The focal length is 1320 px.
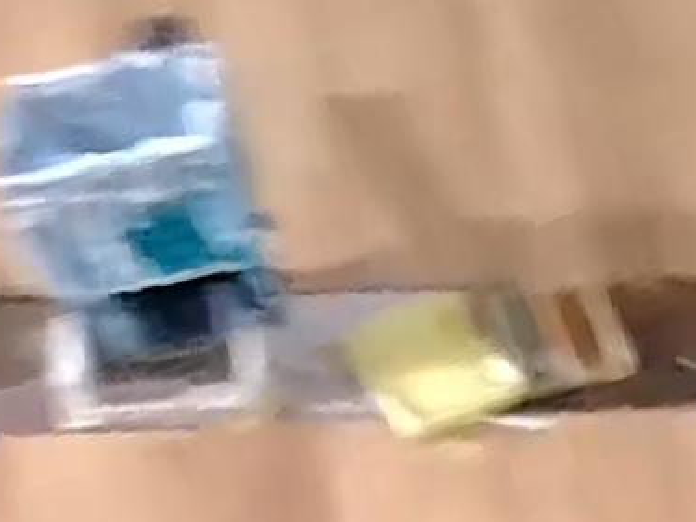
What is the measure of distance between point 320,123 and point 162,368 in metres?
0.246

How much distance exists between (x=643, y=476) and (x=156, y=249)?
0.913 feet

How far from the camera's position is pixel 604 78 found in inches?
35.83

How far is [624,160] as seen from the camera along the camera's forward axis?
872 mm

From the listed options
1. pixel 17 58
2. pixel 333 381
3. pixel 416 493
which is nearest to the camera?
pixel 416 493

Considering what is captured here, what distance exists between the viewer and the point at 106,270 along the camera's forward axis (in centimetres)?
66.1

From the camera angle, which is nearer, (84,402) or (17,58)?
(84,402)

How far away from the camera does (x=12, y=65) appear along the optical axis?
3.011ft

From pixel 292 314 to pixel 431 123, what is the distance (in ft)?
0.666

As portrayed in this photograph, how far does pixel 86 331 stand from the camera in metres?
0.708

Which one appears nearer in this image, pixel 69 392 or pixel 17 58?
pixel 69 392

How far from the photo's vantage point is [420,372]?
2.395ft

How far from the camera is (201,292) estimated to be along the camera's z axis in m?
0.697

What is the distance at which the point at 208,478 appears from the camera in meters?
0.689

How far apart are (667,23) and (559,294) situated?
0.920ft

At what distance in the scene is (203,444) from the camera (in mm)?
705

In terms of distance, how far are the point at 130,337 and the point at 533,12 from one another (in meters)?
0.406

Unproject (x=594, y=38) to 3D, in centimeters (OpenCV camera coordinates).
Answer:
(17.4, -15.6, 93.2)

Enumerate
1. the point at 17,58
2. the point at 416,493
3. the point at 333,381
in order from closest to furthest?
1. the point at 416,493
2. the point at 333,381
3. the point at 17,58

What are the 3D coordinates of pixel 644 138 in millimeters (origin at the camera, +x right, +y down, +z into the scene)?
(200, -82, 886)

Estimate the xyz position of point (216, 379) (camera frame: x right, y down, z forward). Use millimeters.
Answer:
(-71, 65, 719)

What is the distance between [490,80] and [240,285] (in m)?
0.295
